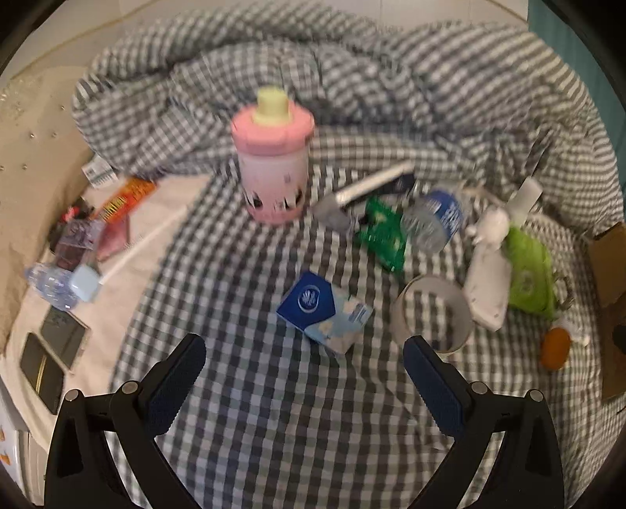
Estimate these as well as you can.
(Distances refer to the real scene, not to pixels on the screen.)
Question: Can you measure the point at x=220, y=327 to the point at x=368, y=92? A rough figure will do. Don't use digits.
Answer: Three hundred sixteen millimetres

Question: How much distance lies between the point at x=245, y=459 and the point at x=104, y=201, point to point? A rough figure will do. Don't use digits.
Answer: Five hundred ten millimetres

Question: I want to know how far the point at x=365, y=434 is from the camera. A rough figure will do. Don't use digits.
Answer: One hundred sixty-six millimetres

Question: I want the one farther from the camera, the point at x=220, y=327 or the point at x=249, y=436.
Answer: The point at x=220, y=327

Question: How far from the camera would you say the point at x=368, y=92 is? A rough figure will do. Don't use digits.
Answer: Two hundred twenty-nine millimetres

Question: The point at x=203, y=144 is less than 530 millimetres from camera, true? (Y/N)
Answer: Y

